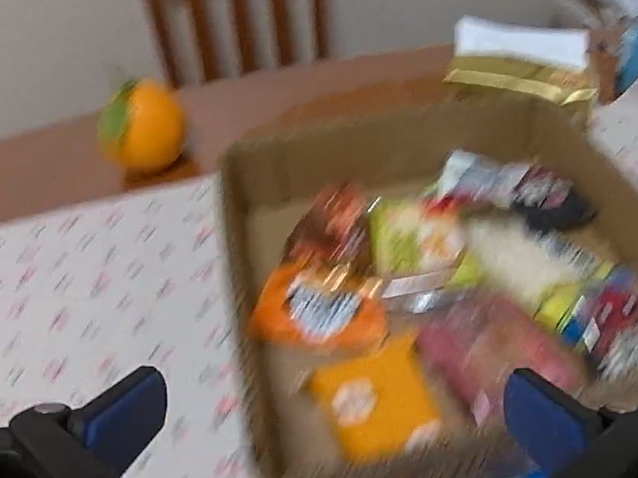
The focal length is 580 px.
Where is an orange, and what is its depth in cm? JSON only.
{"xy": [142, 125], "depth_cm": 46.0}
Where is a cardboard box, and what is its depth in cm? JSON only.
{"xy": [275, 174], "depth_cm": 41.0}
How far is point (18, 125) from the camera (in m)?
1.22
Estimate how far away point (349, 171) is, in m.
0.43
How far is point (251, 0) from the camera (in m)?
1.14
